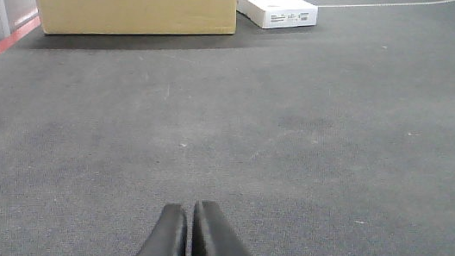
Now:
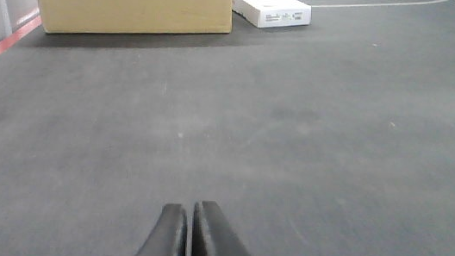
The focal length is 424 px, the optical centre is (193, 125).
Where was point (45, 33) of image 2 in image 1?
[44, 34]
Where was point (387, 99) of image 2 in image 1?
[401, 106]
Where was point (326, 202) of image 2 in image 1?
[342, 223]
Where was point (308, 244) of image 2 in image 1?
out of view
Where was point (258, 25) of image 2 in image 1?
[264, 26]
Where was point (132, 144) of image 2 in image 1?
[133, 155]
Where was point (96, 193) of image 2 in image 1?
[94, 210]
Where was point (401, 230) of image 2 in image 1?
[425, 255]
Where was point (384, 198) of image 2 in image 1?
[405, 218]
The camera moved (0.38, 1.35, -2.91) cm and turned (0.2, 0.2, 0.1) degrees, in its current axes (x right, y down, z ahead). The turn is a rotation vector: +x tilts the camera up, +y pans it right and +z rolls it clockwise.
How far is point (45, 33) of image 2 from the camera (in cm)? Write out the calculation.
Same point in image 1: (44, 34)
Lens distortion: small
With the camera's turn undone = (44, 34) rotated by (-0.2, -0.2, -0.1) degrees = (42, 36)
Disparity in x = 42 − 45 = -3 px, too small to triangulate
Depth ≈ 103.9 cm
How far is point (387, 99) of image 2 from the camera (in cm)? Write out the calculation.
Same point in image 1: (401, 106)
Lens distortion: small
With the camera's turn undone = (401, 106) rotated by (-0.2, -0.2, -0.1) degrees = (399, 107)
Disparity in x = 399 − 387 = 12 px
Pixels from centre = 399 − 193 = 206 px
Depth = (focal length × move right − pixels from centre × move ahead) / disparity = (424 × 0.38 − 206 × (-2.91)) / 12 = (161.12 − (-599.46)) / 12 = 760.58 / 12 = 63.4 cm
